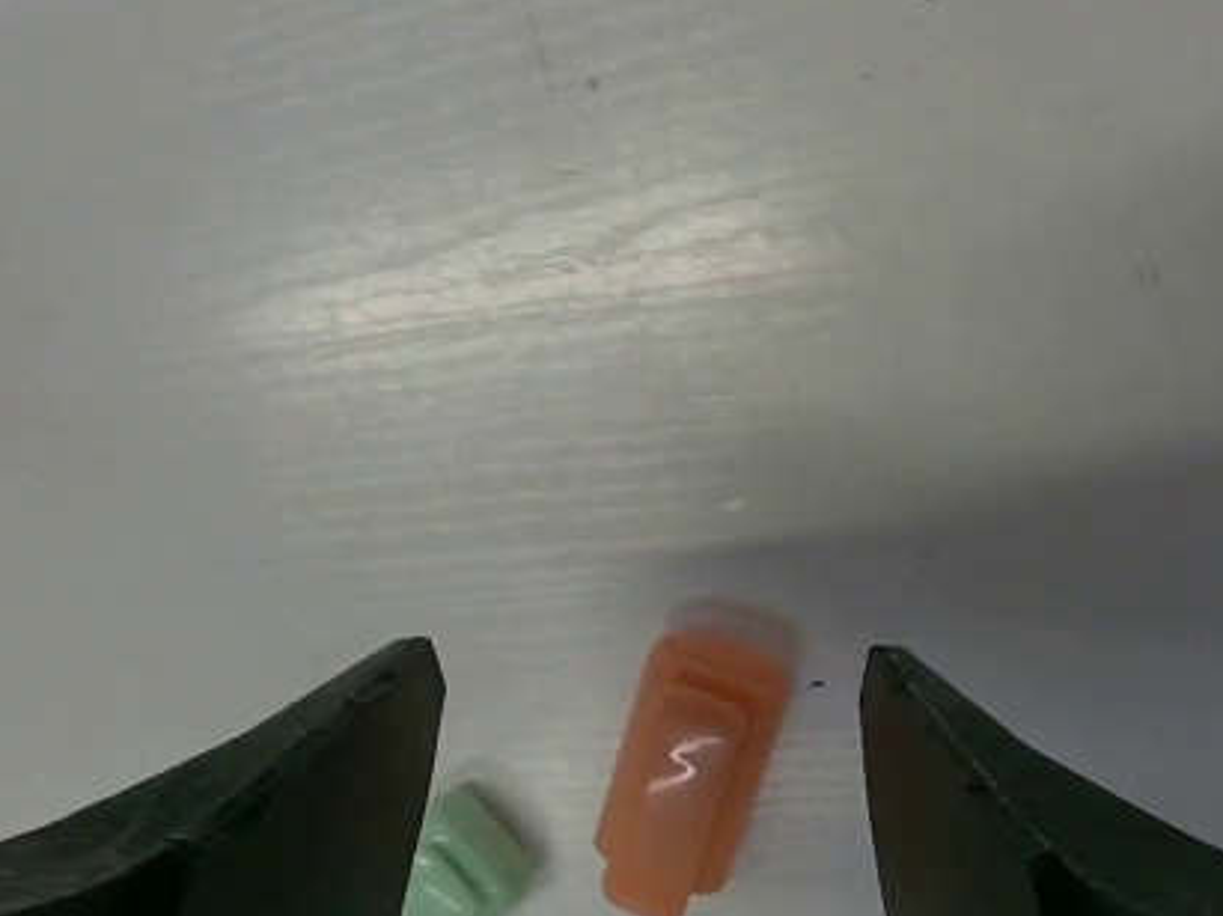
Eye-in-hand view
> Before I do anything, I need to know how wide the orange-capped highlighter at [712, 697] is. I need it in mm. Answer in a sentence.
I'd say 23 mm.
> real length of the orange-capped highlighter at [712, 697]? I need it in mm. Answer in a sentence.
It measures roughly 48 mm.
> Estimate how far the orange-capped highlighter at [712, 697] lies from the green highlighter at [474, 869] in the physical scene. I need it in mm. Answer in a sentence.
I'd say 54 mm.
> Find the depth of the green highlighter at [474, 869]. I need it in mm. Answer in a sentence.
That's 198 mm.
